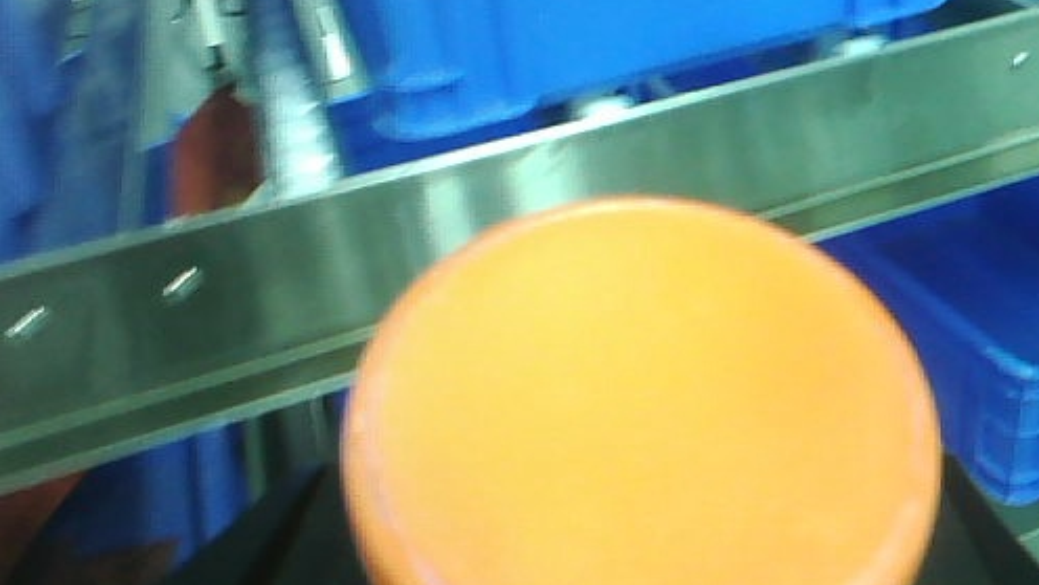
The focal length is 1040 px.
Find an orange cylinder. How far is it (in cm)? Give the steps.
Pixel: (639, 445)
Edges: (344, 487), (939, 487)
Size in the image = 939 − 344 = 595 px
True size ≈ 4.6 cm
Distance from the camera = focal length × true size ÷ size in the image = 1040 × 4.6 ÷ 595 = 8.0 cm
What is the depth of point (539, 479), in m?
0.080
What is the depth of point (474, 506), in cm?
7.9
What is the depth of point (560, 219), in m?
0.096
